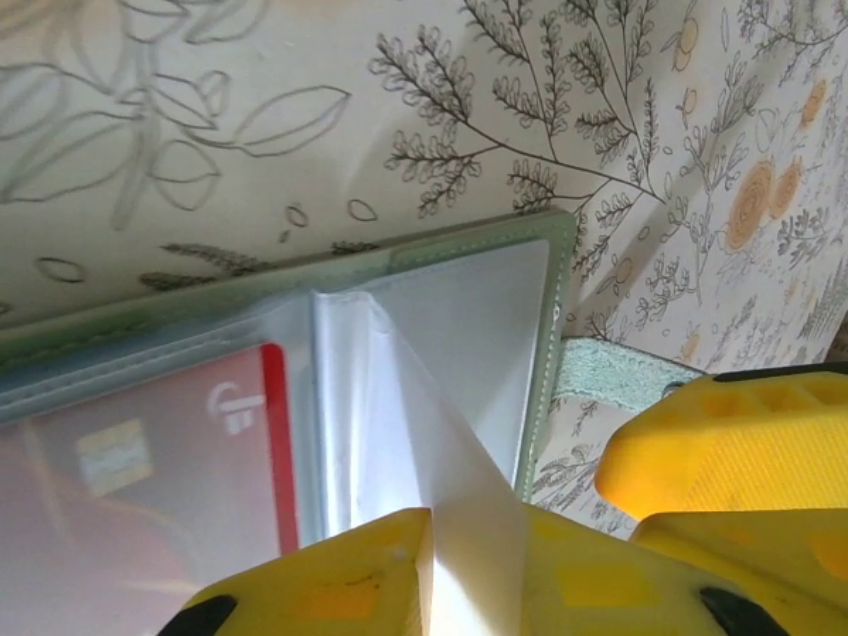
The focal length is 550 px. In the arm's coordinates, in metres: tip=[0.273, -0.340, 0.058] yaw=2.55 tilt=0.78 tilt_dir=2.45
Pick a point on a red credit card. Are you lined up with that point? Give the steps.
Red credit card: at (156, 472)
Going straight down, the gripper lands at: (402, 479)
Gap right in the picture: about -0.035 m
Gap up in the picture: about 0.016 m
Picture right, in the arm's axes = (cos(yaw), sin(yaw)) = (cos(2.55), sin(2.55)) = (-0.830, 0.558)
Picture up, in the arm's axes = (-sin(yaw), cos(yaw)) = (-0.558, -0.830)
Move = gap right * picture right + gap up * picture up = -0.035 * (-0.830, 0.558) + 0.016 * (-0.558, -0.830) = (0.020, -0.033) m
New position = tip + move = (0.273, -0.340) + (0.020, -0.033) = (0.293, -0.373) m
Length of the move = sqrt(0.020^2 + (-0.033)^2) = 0.039 m
Lined up (within 0.02 m)? 0.039 >= 0.02, so no
